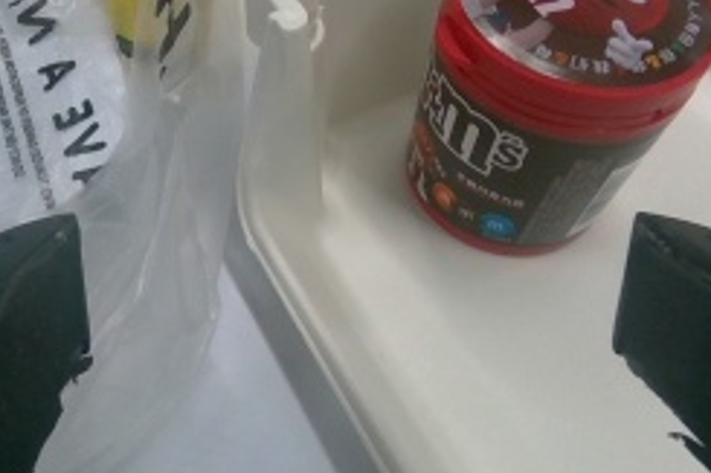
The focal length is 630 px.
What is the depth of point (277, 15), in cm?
13.6
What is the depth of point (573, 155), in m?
0.151
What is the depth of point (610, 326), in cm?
18.4
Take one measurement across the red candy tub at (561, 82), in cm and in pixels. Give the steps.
Real size ≈ 6.1 cm
Opposite edges: (439, 8), (647, 150)
Size in pixels = sqrt((647 - 439)^2 + (150 - 8)^2) = 252 px
